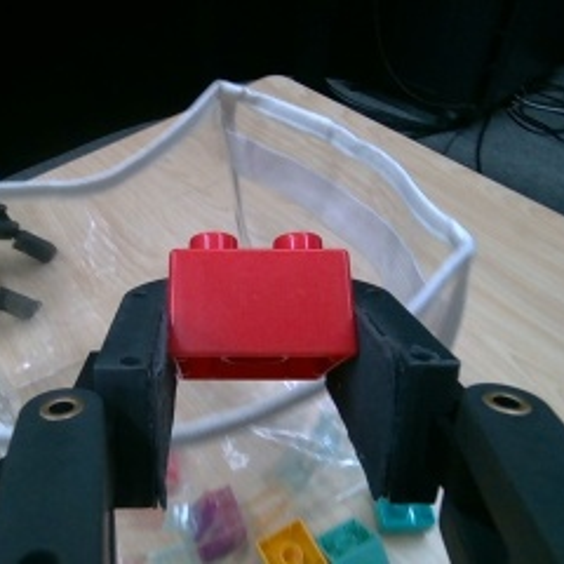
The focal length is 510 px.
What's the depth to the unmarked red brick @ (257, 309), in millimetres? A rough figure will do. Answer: 91 mm
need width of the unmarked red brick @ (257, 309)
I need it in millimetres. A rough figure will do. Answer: 24 mm
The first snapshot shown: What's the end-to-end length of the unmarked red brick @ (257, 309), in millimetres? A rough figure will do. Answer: 33 mm
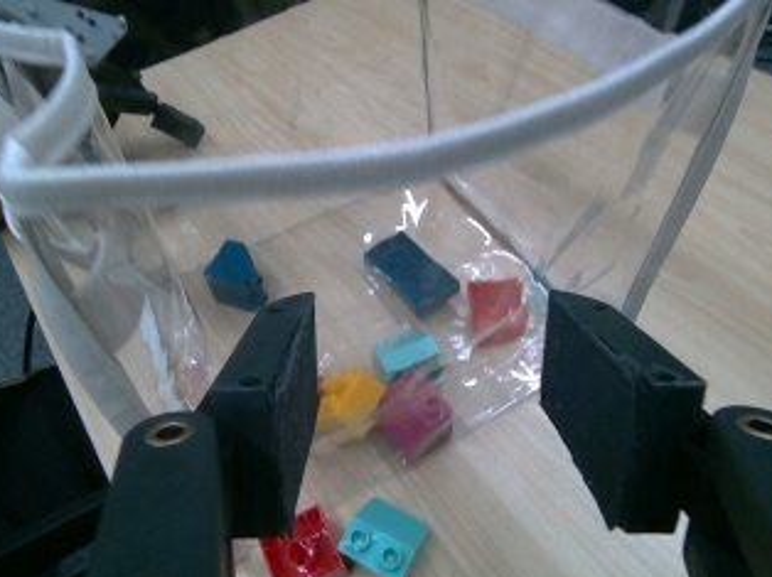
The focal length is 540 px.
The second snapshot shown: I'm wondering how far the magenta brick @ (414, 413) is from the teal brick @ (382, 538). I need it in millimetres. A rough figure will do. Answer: 61 mm
